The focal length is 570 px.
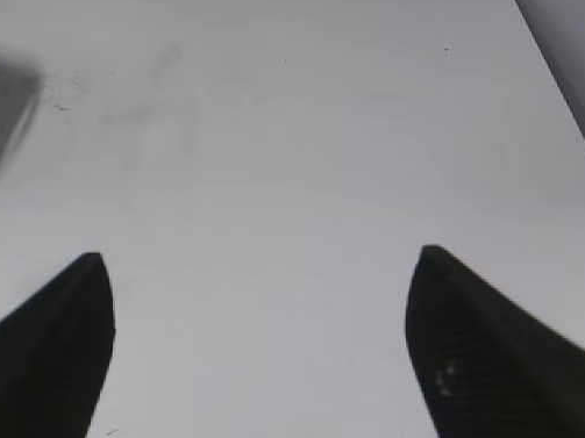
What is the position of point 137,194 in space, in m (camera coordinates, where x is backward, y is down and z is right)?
(-0.388, -0.017, -0.106)

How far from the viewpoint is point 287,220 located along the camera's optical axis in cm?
38.1

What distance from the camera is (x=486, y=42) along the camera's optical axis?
499 millimetres

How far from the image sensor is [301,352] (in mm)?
328

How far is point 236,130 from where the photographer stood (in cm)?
42.7

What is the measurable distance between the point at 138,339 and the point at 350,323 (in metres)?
0.122

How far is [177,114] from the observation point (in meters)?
0.435

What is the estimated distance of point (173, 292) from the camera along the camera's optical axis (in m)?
0.346

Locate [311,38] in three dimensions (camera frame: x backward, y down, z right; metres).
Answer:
(-0.496, -0.159, 0.017)

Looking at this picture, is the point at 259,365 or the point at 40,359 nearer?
the point at 40,359

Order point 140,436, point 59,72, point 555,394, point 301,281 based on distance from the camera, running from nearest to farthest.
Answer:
1. point 555,394
2. point 140,436
3. point 301,281
4. point 59,72

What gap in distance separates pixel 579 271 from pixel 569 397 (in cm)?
33.1

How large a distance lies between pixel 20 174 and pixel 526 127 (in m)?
0.373

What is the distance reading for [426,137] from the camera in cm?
43.1

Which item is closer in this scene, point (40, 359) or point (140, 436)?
point (40, 359)

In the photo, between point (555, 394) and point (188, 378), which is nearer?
point (555, 394)

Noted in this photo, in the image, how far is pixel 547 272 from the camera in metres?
0.367

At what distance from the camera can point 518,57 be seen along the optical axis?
48.9 cm

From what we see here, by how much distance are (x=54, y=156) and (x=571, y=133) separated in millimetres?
384

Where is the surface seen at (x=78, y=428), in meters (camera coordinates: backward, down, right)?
(-0.103, 0.037, -0.038)

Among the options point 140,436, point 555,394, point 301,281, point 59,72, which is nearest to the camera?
point 555,394

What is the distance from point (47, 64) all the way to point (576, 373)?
0.478 m

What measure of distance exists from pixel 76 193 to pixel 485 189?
283 mm
